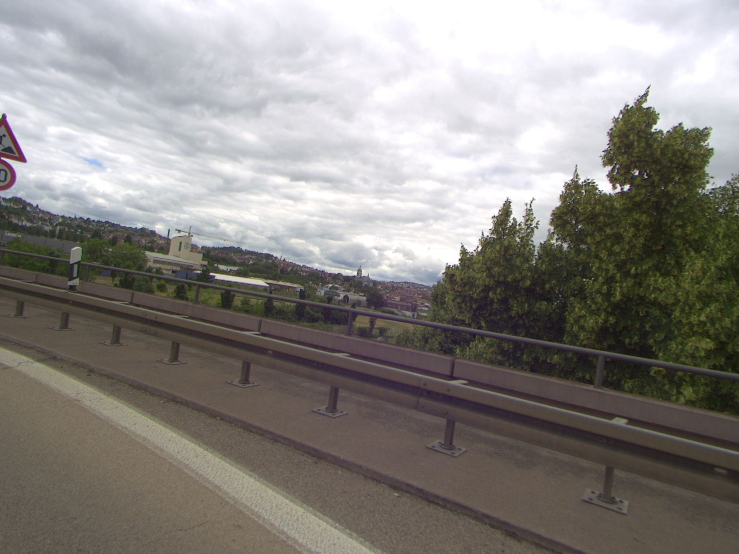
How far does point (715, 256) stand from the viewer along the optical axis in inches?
280

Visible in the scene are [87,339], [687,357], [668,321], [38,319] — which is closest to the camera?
[687,357]

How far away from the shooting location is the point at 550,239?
9.40m

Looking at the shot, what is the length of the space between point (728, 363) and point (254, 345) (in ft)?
20.5

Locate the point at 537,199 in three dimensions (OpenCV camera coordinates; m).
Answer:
(3.17, -1.40, 8.48)

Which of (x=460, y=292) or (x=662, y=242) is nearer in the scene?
(x=662, y=242)

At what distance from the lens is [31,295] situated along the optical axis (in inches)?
295

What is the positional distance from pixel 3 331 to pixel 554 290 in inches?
348

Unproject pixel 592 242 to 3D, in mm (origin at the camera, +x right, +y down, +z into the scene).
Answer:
(3820, -565, 7635)

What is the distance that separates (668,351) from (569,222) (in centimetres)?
282

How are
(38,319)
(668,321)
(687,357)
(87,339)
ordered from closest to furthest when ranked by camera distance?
(687,357) → (668,321) → (87,339) → (38,319)

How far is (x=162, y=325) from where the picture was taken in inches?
233

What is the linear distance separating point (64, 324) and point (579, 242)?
8.80m

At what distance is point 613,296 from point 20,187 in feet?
34.2

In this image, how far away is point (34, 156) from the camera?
342 inches

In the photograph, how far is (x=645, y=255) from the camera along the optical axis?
7547 millimetres

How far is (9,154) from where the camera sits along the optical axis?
9.11 m

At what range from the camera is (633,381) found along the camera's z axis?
7077mm

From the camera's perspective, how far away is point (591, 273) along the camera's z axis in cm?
804

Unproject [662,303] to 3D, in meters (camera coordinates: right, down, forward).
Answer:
(4.55, 0.40, 6.87)

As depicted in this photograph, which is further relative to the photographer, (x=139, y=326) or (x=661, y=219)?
(x=661, y=219)

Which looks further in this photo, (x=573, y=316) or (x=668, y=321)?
(x=573, y=316)

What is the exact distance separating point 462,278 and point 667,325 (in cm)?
336
